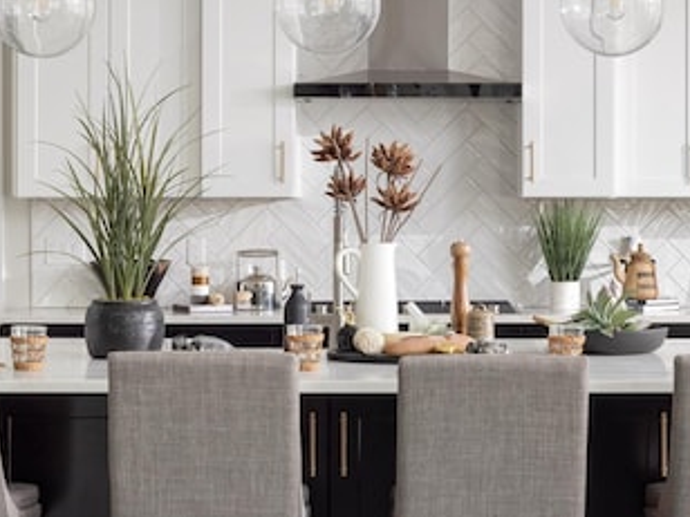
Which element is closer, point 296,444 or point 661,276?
point 296,444

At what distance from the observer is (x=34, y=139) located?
596 cm

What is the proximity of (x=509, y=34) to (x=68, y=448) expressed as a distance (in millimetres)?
3344

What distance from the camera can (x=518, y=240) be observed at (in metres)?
6.25

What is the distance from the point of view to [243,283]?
611 cm

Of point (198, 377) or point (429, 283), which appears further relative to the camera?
point (429, 283)

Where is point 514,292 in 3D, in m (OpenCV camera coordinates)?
(0.76, 0.15, 6.26)

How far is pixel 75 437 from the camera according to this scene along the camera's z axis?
3.57 metres

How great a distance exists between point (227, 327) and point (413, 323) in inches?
68.7

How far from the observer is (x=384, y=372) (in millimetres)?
3484

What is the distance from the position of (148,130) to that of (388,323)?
2.29 meters

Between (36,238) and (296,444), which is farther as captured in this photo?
(36,238)

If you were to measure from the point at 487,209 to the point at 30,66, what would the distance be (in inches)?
81.3

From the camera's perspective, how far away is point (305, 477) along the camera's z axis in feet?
11.6

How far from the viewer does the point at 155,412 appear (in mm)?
3050

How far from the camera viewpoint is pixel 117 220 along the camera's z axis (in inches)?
150

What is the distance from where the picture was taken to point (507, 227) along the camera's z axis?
6.26 m

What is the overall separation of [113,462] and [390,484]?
2.58 feet

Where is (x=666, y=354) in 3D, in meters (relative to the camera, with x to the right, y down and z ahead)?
(0.90, 0.27, 3.88)

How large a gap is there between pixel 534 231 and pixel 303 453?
293 centimetres

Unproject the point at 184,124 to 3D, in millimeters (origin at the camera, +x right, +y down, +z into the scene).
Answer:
(-674, -567, 5940)
